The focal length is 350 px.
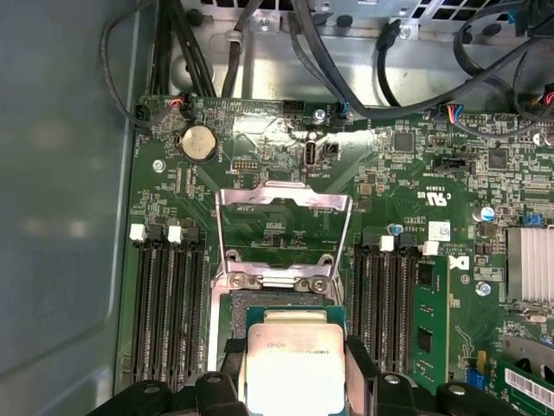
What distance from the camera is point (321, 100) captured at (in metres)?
0.223

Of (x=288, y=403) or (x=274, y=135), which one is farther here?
(x=274, y=135)

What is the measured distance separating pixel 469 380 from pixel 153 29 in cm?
29.0

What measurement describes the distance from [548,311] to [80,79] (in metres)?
0.277

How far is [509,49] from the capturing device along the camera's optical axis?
0.750 feet

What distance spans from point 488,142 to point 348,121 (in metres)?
0.087

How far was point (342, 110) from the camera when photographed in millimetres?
191

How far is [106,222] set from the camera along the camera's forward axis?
0.596ft

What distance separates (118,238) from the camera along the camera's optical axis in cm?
19.4

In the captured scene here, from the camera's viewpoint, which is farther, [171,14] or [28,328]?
[171,14]

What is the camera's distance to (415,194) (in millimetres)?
205

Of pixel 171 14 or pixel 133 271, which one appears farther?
pixel 171 14

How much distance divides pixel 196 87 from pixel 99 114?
0.069 meters

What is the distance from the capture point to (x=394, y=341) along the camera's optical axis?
194 mm

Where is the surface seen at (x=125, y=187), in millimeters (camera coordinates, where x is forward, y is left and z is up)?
(199, 87, 14)

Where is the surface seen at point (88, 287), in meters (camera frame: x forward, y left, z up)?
(0.167, 0.091, -0.037)

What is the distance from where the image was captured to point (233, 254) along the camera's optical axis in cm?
20.1

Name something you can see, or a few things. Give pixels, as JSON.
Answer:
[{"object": "socket", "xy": [240, 313]}, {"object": "cpu cover", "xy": [281, 198]}]
